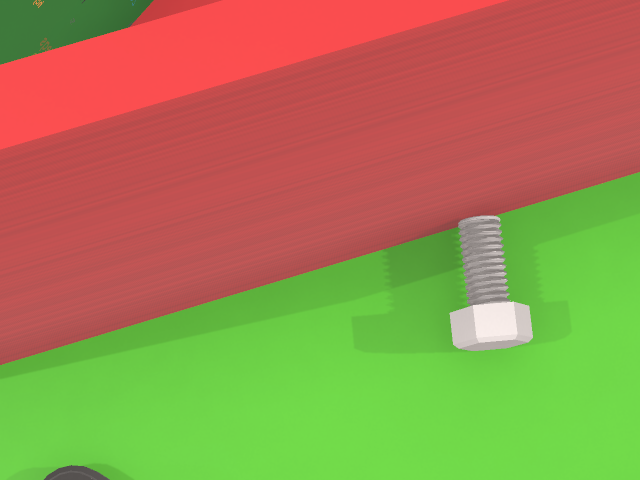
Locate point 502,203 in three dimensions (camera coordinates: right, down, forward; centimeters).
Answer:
(5.0, -1.0, 37.3)

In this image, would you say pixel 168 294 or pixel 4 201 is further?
pixel 168 294

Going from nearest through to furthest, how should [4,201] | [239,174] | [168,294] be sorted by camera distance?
1. [4,201]
2. [239,174]
3. [168,294]

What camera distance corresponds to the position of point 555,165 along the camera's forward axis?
0.348 metres

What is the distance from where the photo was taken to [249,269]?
1.172 ft

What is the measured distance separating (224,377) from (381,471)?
5.0 cm

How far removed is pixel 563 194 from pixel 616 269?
1.01 inches

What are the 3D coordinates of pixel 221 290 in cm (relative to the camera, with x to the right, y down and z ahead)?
(-2.7, 1.4, 37.2)

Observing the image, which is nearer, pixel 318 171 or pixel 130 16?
pixel 318 171

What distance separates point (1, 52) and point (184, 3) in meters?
0.076

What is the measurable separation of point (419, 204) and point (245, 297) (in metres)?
0.065

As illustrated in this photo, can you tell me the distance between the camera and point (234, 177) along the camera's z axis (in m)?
0.270

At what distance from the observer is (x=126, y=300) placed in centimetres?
34.8

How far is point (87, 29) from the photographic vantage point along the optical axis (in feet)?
1.221

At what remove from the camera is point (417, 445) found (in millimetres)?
373

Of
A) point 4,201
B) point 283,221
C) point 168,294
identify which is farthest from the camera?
point 168,294

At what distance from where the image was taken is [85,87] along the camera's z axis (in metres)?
0.218

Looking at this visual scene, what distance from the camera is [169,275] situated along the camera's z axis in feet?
1.102

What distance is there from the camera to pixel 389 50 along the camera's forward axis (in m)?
0.226

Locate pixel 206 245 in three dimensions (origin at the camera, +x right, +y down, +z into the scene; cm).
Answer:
(-2.6, 0.1, 31.8)

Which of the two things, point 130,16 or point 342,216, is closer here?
point 342,216

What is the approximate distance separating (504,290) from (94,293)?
0.111 metres
